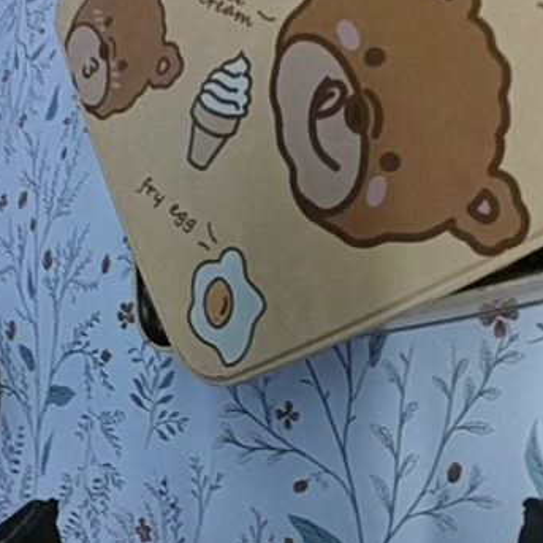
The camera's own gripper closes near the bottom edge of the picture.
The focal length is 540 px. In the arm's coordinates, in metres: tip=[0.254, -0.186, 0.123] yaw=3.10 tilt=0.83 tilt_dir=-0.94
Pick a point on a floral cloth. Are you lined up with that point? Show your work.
Floral cloth: pixel (326, 505)
Spot straight below the gripper: (466, 443)
Gap right in the image ≈ -0.062 m
Gap up in the image ≈ -0.031 m
Image right, in the arm's axes = (cos(yaw), sin(yaw)) = (cos(3.10), sin(3.10)) = (-0.999, 0.042)
Image up, in the arm's axes = (-sin(yaw), cos(yaw)) = (-0.042, -0.999)
Move = gap right · image right + gap up · image up = -0.062 · (-0.999, 0.042) + (-0.031) · (-0.042, -0.999) = (0.063, 0.028) m
New position = tip + move = (0.254, -0.186) + (0.063, 0.028) = (0.317, -0.158) m
Distance to move = √(0.063² + 0.028²) = 0.069 m
Lined up (within 0.02 m)? 0.069 ≥ 0.02, so no
